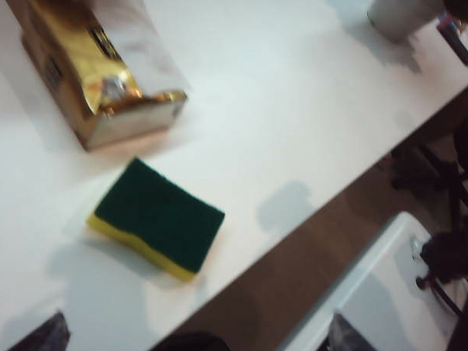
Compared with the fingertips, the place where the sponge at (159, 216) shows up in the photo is higher.
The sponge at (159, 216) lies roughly 21.3 cm from the fingertips.
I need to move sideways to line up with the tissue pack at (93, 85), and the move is 10.9 cm left.
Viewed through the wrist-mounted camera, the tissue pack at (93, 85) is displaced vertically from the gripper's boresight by 1.1 cm up.
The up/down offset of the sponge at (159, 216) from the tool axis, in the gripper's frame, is 8.9 cm down.
